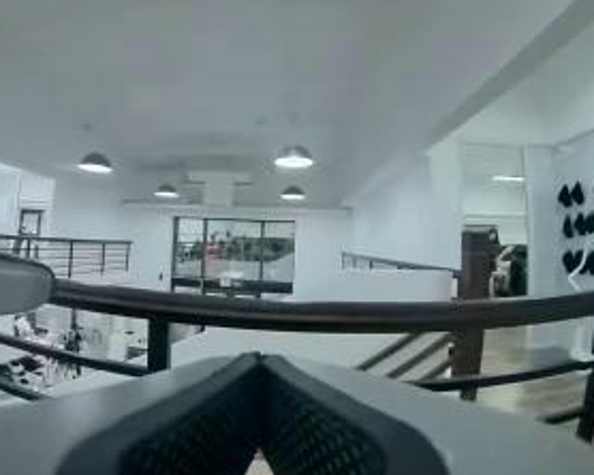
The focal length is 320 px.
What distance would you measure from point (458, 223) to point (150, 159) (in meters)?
5.21

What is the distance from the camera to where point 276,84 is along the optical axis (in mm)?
4022

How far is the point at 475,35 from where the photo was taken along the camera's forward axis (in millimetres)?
1747

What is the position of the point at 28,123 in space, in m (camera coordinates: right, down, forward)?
(-4.210, -1.733, 3.886)

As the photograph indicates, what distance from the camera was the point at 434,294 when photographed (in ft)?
7.88

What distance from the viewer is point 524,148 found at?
3.51m

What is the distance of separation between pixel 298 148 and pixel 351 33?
5.241 ft

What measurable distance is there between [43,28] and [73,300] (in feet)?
12.36

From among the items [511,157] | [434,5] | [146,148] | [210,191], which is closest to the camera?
[434,5]

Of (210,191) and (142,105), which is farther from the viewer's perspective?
(210,191)

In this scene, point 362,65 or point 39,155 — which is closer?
point 362,65

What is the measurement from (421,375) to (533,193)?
8.699 feet

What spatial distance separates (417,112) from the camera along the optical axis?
9.323 feet

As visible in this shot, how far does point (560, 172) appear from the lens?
3.31 metres

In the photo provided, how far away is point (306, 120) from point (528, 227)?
3470 mm

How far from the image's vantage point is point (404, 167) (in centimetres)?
391.0

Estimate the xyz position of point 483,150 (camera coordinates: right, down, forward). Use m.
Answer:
(2.279, -0.994, 3.598)

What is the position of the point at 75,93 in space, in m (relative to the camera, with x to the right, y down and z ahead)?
(-3.223, -2.077, 3.793)

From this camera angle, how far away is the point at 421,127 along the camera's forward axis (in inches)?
110.17

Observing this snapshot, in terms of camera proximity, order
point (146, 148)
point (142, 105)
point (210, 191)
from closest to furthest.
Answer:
point (142, 105) → point (146, 148) → point (210, 191)

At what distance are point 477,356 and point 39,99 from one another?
6.07 meters

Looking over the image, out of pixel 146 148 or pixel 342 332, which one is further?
pixel 146 148

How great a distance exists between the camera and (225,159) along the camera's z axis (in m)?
5.70
